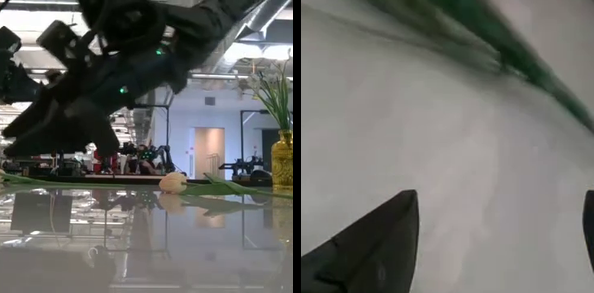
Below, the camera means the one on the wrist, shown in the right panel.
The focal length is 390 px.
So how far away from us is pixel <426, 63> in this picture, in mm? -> About 196 mm.
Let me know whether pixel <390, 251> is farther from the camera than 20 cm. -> no
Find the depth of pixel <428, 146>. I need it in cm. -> 17.6 cm.
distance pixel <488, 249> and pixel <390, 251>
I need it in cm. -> 9.6 cm or so.
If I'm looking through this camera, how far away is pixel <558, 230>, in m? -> I'd estimate 0.188 m.
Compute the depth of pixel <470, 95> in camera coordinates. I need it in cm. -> Around 20.0 cm.
